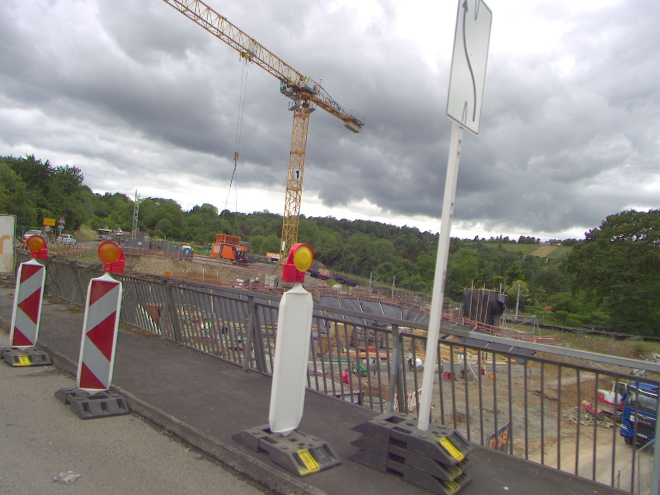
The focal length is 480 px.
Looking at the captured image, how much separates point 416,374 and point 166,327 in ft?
112

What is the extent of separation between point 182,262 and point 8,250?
49.7 metres

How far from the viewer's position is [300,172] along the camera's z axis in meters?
67.0

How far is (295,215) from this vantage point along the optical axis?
2671 inches

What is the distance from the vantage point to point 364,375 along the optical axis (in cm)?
3615

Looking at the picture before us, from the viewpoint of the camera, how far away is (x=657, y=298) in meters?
74.8

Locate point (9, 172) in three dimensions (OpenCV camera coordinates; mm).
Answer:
(-46444, -10401, 69498)

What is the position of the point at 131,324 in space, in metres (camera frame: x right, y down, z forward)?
(-3.60, 1.34, 8.58)

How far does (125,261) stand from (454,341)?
61.7 metres

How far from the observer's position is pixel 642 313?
74284 mm

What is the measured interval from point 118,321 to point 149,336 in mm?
3157

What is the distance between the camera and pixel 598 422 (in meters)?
31.2

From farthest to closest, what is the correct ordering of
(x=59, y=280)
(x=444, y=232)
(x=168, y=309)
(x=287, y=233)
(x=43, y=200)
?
(x=43, y=200), (x=287, y=233), (x=59, y=280), (x=168, y=309), (x=444, y=232)

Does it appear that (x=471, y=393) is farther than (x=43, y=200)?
No

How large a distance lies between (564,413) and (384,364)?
570 inches

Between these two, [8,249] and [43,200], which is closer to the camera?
[8,249]

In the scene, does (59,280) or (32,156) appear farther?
(32,156)

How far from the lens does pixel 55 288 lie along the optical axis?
12473mm

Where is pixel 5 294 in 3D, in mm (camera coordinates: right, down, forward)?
(-7659, 1073, 11153)

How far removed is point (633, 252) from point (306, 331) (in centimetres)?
8043

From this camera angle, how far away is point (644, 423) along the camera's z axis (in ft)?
85.5

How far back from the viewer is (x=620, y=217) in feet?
256

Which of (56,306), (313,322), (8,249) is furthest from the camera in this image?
(8,249)
